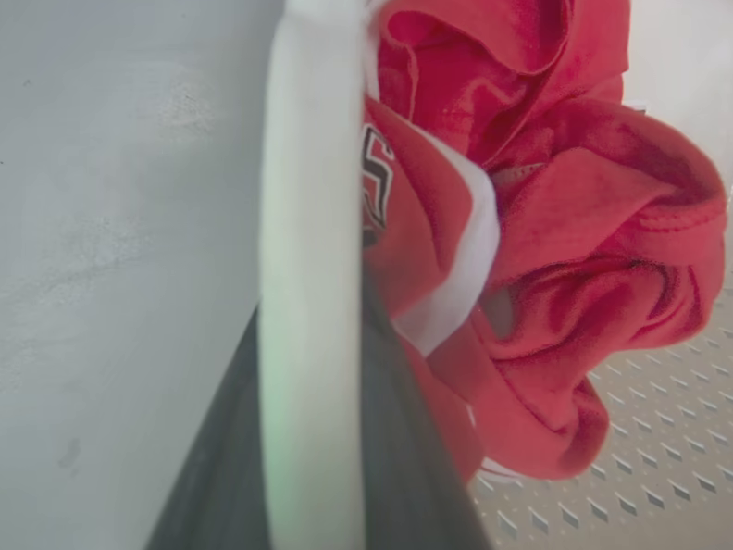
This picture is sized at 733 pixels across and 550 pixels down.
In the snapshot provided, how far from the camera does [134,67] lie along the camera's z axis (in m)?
0.196

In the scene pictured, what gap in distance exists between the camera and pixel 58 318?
0.235 metres

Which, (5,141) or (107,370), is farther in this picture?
(107,370)

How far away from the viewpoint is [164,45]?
19.5 cm

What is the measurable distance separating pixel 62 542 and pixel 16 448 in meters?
0.074

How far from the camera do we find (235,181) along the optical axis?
0.225 m

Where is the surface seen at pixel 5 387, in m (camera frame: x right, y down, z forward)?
(-0.205, 0.065, 0.243)

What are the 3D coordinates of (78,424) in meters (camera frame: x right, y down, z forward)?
(-0.170, 0.089, 0.260)

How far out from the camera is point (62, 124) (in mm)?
198

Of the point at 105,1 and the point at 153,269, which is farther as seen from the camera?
the point at 153,269

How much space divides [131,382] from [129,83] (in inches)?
6.55

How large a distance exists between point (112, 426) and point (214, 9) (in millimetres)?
239

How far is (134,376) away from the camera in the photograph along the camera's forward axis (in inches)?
10.15

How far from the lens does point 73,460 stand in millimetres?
267

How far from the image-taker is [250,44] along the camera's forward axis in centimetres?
20.3

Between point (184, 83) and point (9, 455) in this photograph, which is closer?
point (184, 83)

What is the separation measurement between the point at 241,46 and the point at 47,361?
201mm

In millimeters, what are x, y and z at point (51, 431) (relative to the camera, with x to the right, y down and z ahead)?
(-186, 94, 259)

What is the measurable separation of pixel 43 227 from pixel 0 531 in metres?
0.205

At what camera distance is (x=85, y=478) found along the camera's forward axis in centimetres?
27.2

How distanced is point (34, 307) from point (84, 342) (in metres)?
0.032
